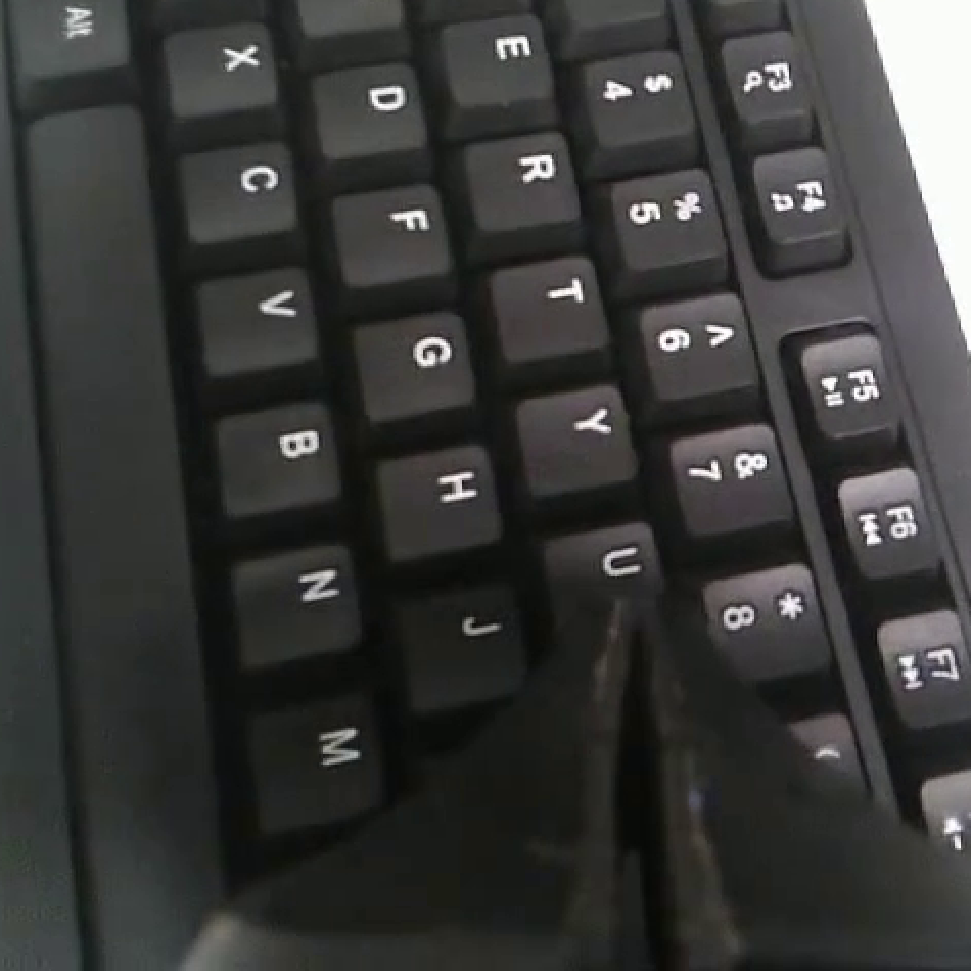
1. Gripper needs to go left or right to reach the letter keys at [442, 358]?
The answer is left.
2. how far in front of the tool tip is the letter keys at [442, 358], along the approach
2.8 cm along the approach axis.
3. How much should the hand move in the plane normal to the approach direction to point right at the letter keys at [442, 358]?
Move 2.5 cm left and 3.7 cm up.
